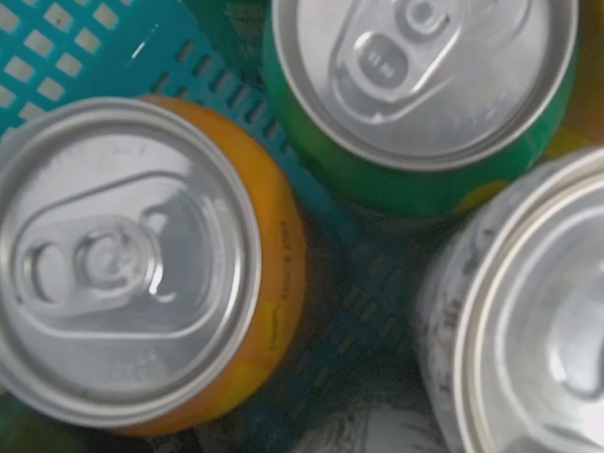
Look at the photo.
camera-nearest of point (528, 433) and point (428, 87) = point (528, 433)
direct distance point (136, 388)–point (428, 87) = 7 centimetres
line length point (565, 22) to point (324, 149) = 4 centimetres
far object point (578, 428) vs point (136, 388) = point (136, 388)
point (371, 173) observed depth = 9 centimetres
